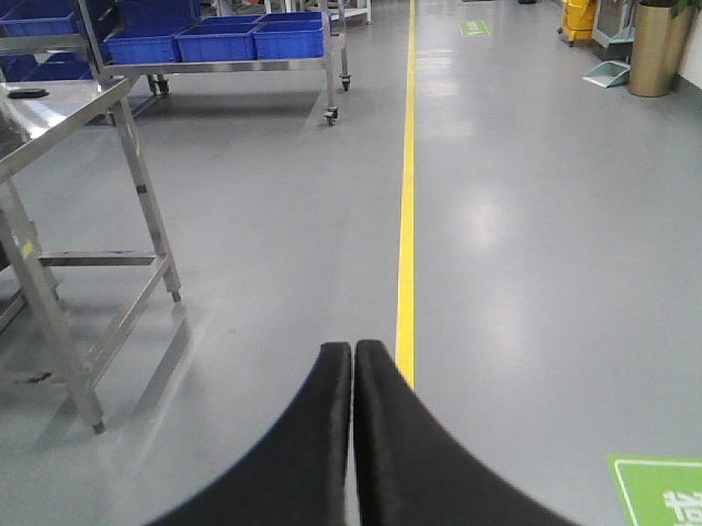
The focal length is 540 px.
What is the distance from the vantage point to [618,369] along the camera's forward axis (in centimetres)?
150.8

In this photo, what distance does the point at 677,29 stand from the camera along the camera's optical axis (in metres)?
3.199

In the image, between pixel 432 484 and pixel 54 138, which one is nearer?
pixel 432 484

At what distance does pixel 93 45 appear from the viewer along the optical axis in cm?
328.3

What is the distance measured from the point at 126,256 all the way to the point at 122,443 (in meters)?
0.658

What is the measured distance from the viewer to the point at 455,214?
2294 millimetres

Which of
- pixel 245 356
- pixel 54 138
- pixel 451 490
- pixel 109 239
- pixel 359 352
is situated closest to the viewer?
pixel 451 490

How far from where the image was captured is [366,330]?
170.2 cm

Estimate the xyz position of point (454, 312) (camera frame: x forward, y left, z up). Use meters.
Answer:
(1.750, -0.336, -0.215)

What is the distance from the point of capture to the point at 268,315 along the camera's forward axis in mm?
1796

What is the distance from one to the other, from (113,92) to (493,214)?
1.504m

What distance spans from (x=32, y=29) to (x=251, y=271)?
2.440 m

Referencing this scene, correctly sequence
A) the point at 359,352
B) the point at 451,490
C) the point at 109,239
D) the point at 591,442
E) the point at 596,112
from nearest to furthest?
the point at 451,490, the point at 359,352, the point at 591,442, the point at 109,239, the point at 596,112

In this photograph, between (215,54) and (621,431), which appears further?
(215,54)

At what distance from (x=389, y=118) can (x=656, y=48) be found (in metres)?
1.629

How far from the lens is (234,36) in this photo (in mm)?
3185

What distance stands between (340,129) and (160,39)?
47.29 inches

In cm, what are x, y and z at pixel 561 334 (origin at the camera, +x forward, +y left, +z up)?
(163.9, -63.3, -26.6)

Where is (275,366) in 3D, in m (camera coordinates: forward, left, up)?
(1.592, 0.218, -0.353)

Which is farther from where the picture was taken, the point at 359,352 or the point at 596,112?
the point at 596,112

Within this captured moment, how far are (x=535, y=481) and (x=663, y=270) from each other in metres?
1.029

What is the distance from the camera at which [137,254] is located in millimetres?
1826

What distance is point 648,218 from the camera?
7.170 ft
